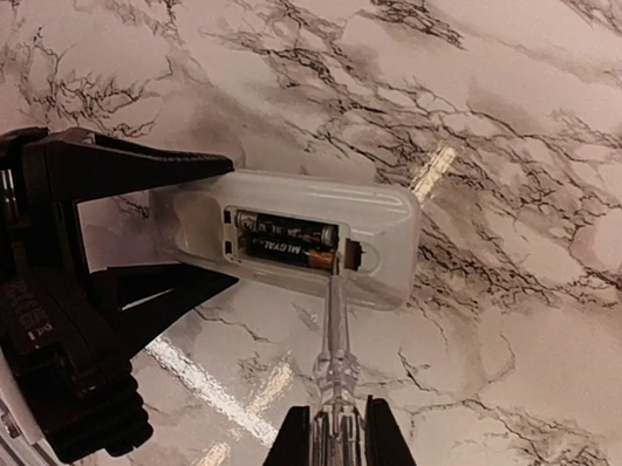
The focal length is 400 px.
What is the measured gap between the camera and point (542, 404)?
20.0 cm

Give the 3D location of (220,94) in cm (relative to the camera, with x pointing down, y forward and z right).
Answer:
(-8.6, 23.9, -5.7)

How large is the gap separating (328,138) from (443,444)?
190 mm

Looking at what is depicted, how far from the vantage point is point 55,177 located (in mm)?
117

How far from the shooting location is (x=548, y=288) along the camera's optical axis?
0.209 m

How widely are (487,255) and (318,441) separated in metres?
0.168

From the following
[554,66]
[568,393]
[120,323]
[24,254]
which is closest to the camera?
[24,254]

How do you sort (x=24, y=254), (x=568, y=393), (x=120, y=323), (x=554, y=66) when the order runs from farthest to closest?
(x=554, y=66)
(x=568, y=393)
(x=120, y=323)
(x=24, y=254)

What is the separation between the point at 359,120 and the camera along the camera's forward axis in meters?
0.230

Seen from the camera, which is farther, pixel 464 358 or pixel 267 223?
pixel 464 358

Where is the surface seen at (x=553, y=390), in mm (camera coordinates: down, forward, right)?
(97, 201, 145)

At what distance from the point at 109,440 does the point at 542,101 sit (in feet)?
0.914

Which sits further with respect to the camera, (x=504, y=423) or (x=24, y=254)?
(x=504, y=423)

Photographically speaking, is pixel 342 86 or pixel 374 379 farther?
pixel 342 86

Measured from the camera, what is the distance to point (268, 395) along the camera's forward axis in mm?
213

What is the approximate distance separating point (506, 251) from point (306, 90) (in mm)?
152

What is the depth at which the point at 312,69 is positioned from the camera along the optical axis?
9.30 inches

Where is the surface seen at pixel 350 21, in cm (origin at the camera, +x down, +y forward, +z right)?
(-13.8, 23.9, 2.5)

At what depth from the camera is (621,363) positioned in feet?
0.649

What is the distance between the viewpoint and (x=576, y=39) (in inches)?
8.95

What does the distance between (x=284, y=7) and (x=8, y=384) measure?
0.854 ft

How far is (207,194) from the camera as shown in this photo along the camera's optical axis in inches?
6.66

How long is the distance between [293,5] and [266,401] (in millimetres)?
250
